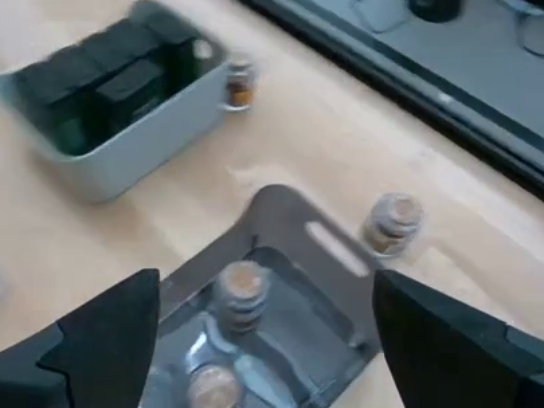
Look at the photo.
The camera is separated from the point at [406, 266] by 0.403 m.
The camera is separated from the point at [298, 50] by 0.550 m.
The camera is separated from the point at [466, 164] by 0.474 m.
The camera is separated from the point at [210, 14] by 0.574 m.
